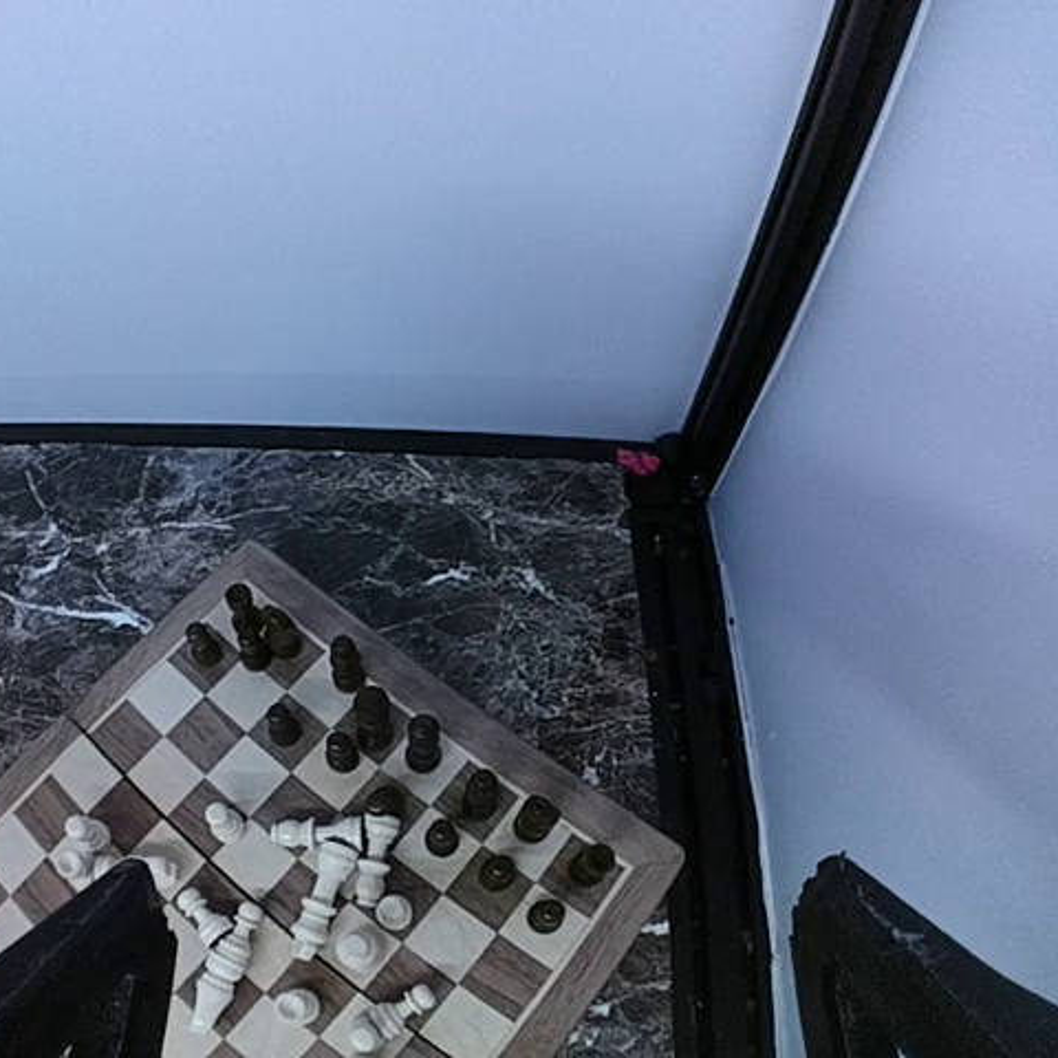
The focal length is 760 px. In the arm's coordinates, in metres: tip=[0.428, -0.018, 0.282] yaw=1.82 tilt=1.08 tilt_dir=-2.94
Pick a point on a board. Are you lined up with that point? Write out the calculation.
Board: at (164, 739)
Where the gripper would land if lowered straight down: (436, 981)
Gap right in the image ≈ -0.138 m
Gap up in the image ≈ 0.107 m
Image right, in the arm's axes = (cos(yaw), sin(yaw)) = (cos(1.82), sin(1.82)) = (-0.247, 0.969)
Image up, in the arm's axes = (-sin(yaw), cos(yaw)) = (-0.969, -0.247)
Move = gap right · image right + gap up · image up = -0.138 · (-0.247, 0.969) + 0.107 · (-0.969, -0.247) = (-0.070, -0.160) m
New position = tip + move = (0.428, -0.018) + (-0.070, -0.160) = (0.358, -0.178) m
Length of the move = √((-0.070)² + (-0.160)²) = 0.175 m
Lined up (within 0.02 m)? 0.175 ≥ 0.02, so no
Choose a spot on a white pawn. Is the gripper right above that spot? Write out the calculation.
White pawn: at (223, 821)
Where the gripper would land if lowered straight down: (436, 981)
Gap right in the image ≈ -0.097 m
Gap up in the image ≈ 0.065 m
Image right, in the arm's axes = (cos(yaw), sin(yaw)) = (cos(1.82), sin(1.82)) = (-0.247, 0.969)
Image up, in the arm's axes = (-sin(yaw), cos(yaw)) = (-0.969, -0.247)
Move = gap right · image right + gap up · image up = -0.097 · (-0.247, 0.969) + 0.065 · (-0.969, -0.247) = (-0.039, -0.110) m
New position = tip + move = (0.428, -0.018) + (-0.039, -0.110) = (0.389, -0.128) m
Length of the move = √((-0.039)² + (-0.110)²) = 0.117 m
Lined up (within 0.02 m)? 0.117 ≥ 0.02, so no
